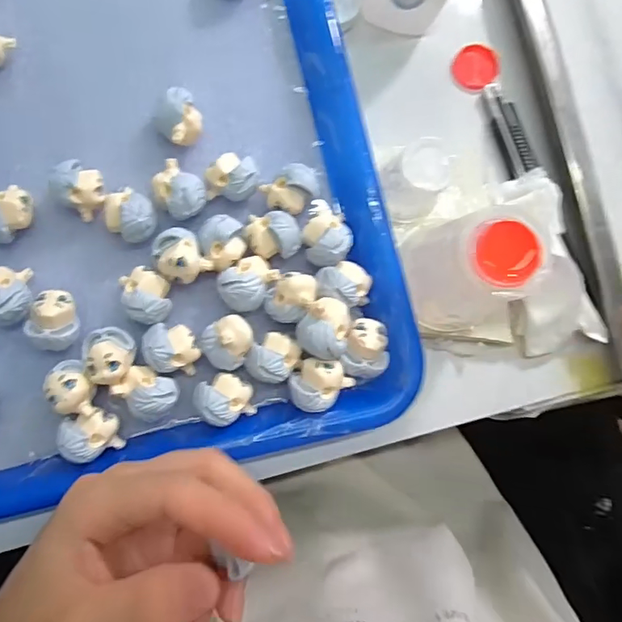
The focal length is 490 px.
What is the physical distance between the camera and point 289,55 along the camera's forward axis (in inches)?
10.43

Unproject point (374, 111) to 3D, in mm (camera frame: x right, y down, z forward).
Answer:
(34, -116, 281)

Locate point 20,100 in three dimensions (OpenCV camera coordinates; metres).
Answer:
(-0.159, -0.116, 0.242)

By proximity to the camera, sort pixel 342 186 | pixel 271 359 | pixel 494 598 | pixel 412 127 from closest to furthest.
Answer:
pixel 271 359, pixel 342 186, pixel 412 127, pixel 494 598

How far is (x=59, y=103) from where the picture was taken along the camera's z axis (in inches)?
9.63

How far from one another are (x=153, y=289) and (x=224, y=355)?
0.046 metres

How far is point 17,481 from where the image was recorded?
0.217 metres

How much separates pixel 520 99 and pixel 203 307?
21.3 cm

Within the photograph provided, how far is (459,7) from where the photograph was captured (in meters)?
0.292

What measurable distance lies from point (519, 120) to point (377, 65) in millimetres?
86

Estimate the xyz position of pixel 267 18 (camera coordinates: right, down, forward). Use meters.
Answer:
(-0.026, -0.166, 0.265)

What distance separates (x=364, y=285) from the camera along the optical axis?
0.247m

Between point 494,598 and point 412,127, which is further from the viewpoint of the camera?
point 494,598

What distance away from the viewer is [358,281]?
24.5 cm

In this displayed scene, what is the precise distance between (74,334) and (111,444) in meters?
0.056

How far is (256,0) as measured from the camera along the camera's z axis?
264 mm

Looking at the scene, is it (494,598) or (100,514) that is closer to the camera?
(100,514)

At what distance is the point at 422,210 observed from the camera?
0.273m

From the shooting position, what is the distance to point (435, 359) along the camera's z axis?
0.280m

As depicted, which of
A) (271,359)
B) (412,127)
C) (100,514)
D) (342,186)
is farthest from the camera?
(412,127)

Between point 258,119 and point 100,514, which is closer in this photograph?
point 100,514

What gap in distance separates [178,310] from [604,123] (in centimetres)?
26.9

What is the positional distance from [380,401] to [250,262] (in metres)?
0.092
